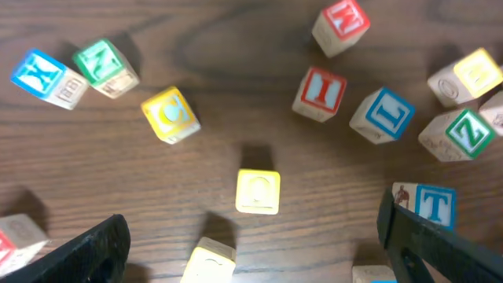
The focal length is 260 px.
**Which of the yellow cube at pixel column 257, row 193 or the block at pixel column 383, row 115 would come nearer the other if slid rightward in the camera's view?**
The yellow cube

**Which direction, right or left in the image, do you nudge the wooden cube at pixel column 343, row 23 to move it nearer the yellow cube at pixel column 257, row 193?**
Left

**Once the picture is rotated 180 degrees, which would have the larger top-origin y pixel value, the wooden cube at pixel column 343, row 23 or the block at pixel column 383, row 115?**
The wooden cube

